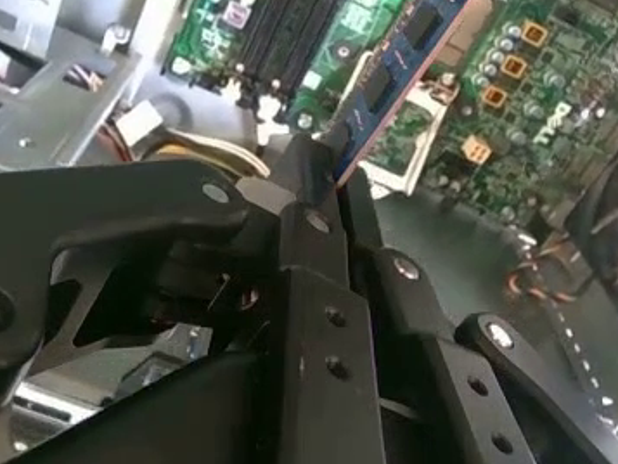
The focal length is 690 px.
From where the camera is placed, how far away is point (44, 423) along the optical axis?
10.89 inches

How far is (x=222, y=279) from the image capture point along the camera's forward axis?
10.6 cm

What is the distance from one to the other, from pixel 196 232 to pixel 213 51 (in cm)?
27.2

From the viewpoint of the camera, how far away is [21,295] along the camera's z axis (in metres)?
0.072

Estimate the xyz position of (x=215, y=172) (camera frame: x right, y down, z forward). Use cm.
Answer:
(-1.5, -1.0, 11.3)

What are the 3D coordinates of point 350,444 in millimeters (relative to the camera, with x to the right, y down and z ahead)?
(4, 22, 72)

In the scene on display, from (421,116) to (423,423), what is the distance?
0.299 meters

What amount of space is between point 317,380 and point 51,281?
35mm

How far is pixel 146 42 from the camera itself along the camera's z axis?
1.154ft

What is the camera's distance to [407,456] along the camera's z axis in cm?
8.3

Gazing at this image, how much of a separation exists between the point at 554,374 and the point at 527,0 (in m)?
0.276

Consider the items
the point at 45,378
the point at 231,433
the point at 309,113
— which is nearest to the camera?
the point at 231,433

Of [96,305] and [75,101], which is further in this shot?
[75,101]

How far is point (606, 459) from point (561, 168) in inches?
12.56

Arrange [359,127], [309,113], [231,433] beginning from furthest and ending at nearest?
1. [309,113]
2. [359,127]
3. [231,433]

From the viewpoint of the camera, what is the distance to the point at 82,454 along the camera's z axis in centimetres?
6.5

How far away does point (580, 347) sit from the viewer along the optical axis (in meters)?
0.333

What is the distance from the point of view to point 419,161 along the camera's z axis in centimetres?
36.6

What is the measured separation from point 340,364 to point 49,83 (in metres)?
0.251

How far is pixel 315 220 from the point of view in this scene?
4.66 inches

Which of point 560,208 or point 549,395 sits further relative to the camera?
point 560,208

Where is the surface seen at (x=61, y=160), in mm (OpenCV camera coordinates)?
(-91, -26, 247)

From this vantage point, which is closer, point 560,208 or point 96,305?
point 96,305
